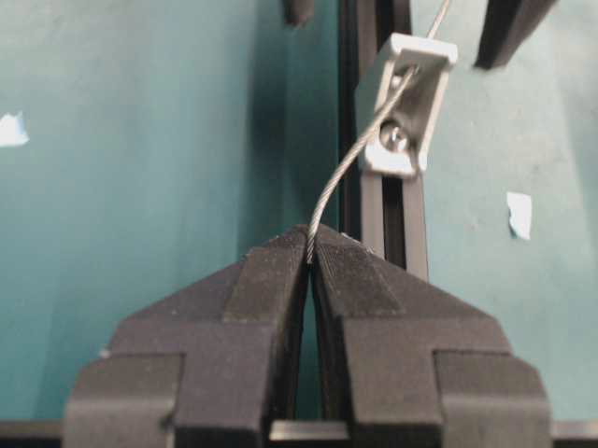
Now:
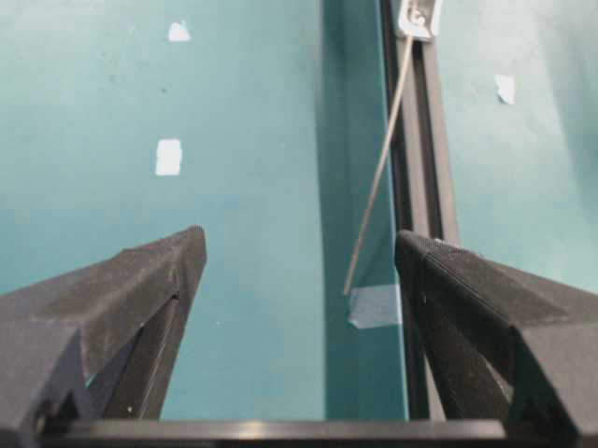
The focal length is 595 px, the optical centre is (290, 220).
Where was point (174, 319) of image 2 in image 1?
on the gripper
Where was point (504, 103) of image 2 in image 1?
[517, 238]
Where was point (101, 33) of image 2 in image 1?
out of view
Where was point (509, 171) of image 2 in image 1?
[521, 357]
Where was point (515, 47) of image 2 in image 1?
[536, 144]
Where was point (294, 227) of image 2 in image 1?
out of view
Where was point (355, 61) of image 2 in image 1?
[298, 175]
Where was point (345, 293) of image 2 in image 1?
out of view
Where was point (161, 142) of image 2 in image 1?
out of view
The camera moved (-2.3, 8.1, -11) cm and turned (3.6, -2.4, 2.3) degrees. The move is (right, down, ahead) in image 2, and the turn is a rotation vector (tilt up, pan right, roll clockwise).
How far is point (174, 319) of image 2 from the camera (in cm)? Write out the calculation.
Same point in image 1: it moves with the camera, so can't triangulate
Depth ≈ 14.1 cm
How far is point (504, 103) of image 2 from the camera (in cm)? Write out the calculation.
Same point in image 1: (517, 238)
Lens distortion: small
Corrected for the turn = (517, 238) rotated by (-3.6, 2.4, -2.3) degrees = (548, 266)
Shift in y = 266 - 103 = 163 px
Pixels from centre = 266 - 220 = 46 px
Depth = (focal length × move down - pixels from centre × move ahead) / shift = (595 × 8.1 - 46 × (-11)) / 163 = (4819.5 - (-506)) / 163 = 5325.5 / 163 = 32.7 cm
